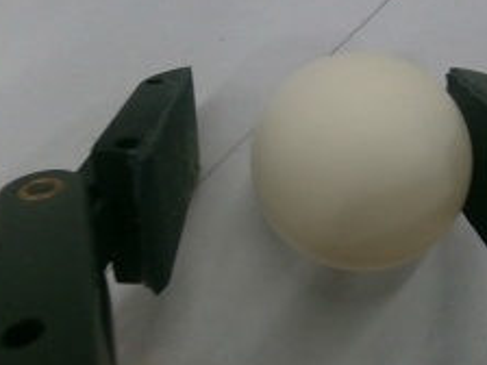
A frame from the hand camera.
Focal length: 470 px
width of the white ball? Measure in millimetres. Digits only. 36
